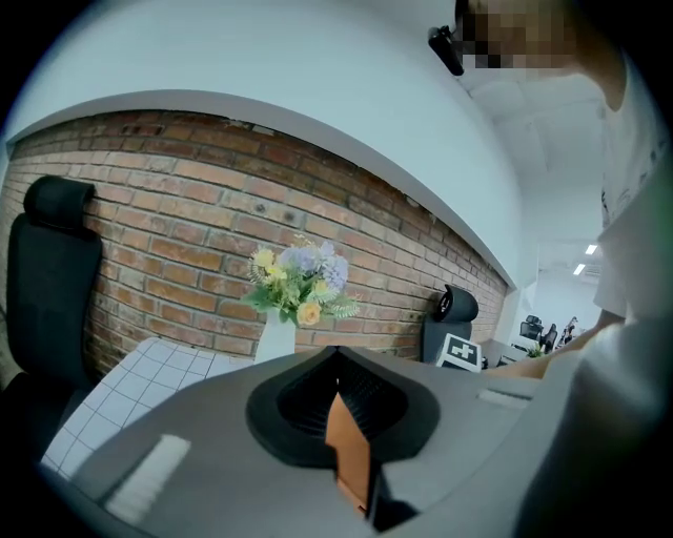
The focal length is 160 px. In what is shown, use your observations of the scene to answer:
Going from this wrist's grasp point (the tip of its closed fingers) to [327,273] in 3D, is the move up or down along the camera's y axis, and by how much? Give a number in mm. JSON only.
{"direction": "up", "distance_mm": 45}

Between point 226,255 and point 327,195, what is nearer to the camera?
point 226,255

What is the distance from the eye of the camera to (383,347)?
0.616 m

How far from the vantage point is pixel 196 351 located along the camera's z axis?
34.1 centimetres

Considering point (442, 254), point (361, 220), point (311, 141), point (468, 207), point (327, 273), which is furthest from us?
point (442, 254)

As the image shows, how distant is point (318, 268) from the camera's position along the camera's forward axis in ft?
0.865

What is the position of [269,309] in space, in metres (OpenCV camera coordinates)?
(-0.124, 0.077, 0.282)

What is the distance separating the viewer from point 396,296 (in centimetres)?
61.4

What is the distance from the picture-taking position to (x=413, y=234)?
2.035ft

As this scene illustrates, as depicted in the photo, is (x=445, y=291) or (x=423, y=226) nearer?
(x=423, y=226)

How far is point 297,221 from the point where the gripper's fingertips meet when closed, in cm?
40.1

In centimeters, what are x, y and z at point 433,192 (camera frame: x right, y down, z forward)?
(33.6, -26.1, 46.3)

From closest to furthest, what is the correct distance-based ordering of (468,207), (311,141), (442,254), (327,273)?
(327,273), (311,141), (468,207), (442,254)

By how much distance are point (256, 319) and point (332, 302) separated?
27.0cm

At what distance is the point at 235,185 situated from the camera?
0.365m

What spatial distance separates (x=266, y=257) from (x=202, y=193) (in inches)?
11.88

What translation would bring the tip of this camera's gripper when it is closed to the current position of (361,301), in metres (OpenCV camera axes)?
(0.082, 0.061, 0.439)

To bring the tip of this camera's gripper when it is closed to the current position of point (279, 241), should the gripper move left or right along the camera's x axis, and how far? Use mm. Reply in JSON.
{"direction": "left", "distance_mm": 167}

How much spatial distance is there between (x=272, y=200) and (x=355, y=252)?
0.996 feet

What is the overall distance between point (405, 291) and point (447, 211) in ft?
1.220

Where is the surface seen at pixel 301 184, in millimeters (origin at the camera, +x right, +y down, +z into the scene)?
(-102, -251, 433)

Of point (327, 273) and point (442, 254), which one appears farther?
point (442, 254)

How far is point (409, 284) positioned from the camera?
635mm

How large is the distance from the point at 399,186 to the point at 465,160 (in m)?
0.493

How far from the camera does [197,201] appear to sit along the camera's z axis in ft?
1.085

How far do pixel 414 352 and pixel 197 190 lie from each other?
1.085m

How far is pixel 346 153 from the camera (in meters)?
0.406
